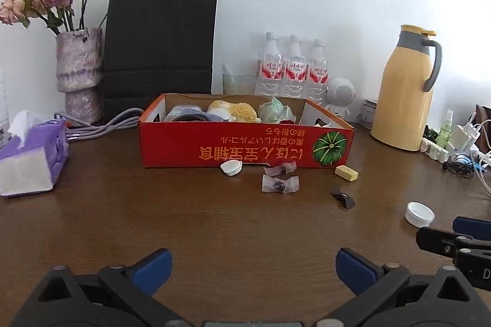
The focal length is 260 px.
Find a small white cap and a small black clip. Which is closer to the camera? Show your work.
Small white cap: at (231, 167), depth ≈ 36.1 cm
Small black clip: at (343, 197), depth ≈ 32.8 cm
Comparison: 32.8 < 36.1
Answer: small black clip
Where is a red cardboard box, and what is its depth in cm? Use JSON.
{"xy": [245, 151], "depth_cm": 37.4}
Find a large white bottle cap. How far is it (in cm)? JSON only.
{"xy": [419, 214], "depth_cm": 28.7}
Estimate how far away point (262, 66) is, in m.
0.59
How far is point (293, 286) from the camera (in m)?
0.20
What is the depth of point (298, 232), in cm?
26.8
